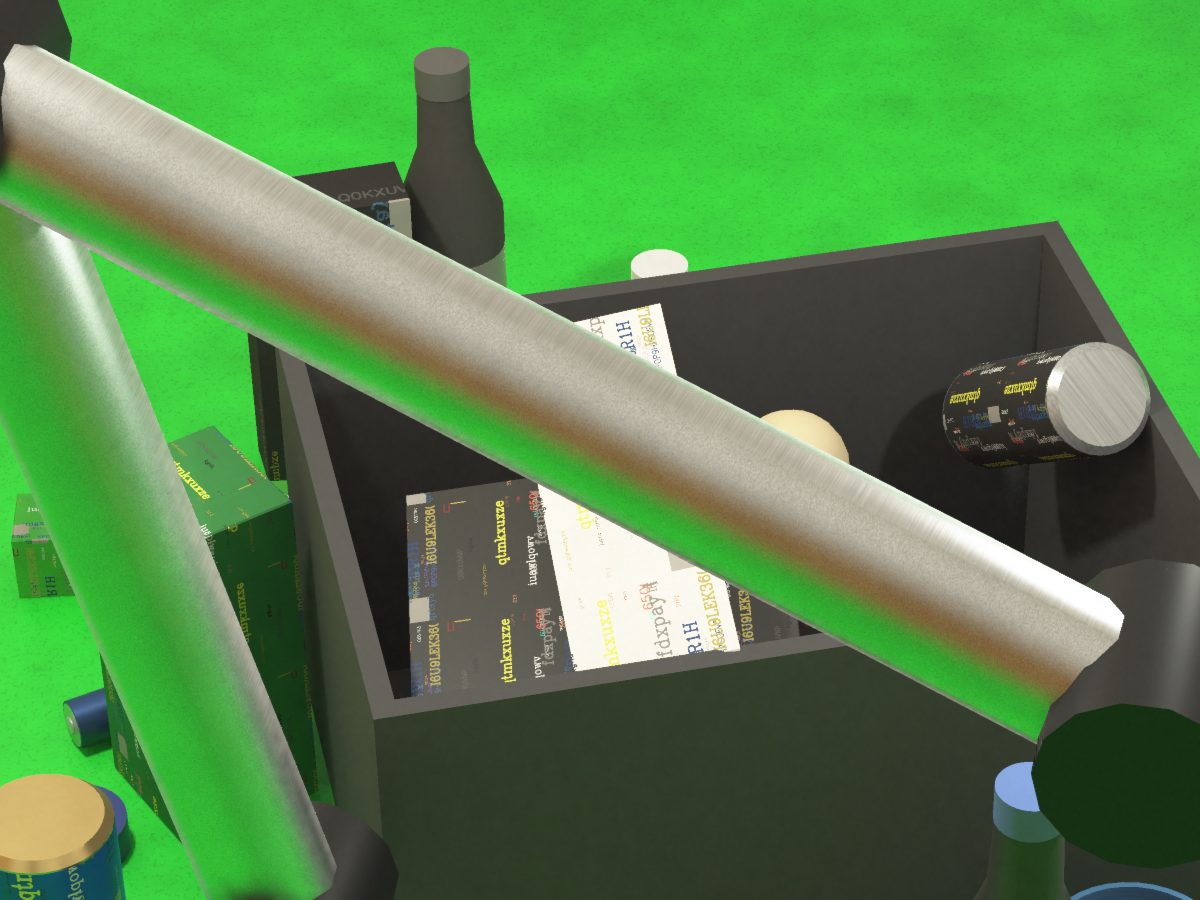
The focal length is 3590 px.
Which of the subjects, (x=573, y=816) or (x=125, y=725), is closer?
(x=573, y=816)

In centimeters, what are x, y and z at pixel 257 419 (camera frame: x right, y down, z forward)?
(-19.3, -1.7, 202.0)

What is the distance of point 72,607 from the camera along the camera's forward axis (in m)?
1.932

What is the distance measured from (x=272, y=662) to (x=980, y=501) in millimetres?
399

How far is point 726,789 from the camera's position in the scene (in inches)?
62.27

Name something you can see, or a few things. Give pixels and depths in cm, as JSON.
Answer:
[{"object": "can", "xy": [1047, 406], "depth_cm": 166.7}]

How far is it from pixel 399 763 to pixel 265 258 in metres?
0.361

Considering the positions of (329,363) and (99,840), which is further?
(99,840)

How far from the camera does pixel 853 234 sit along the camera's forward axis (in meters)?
2.212

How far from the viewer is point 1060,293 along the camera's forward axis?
179.2cm

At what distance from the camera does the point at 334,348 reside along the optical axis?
4.052ft

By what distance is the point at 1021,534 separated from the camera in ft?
6.291

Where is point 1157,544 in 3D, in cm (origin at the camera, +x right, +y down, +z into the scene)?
(26.3, 4.5, 169.6)

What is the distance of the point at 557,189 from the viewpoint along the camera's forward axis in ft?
7.418

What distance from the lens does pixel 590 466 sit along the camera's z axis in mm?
1220

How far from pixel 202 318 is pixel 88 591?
79.6 cm

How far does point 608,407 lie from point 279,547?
1.701 feet

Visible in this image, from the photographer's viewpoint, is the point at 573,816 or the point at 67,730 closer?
the point at 573,816
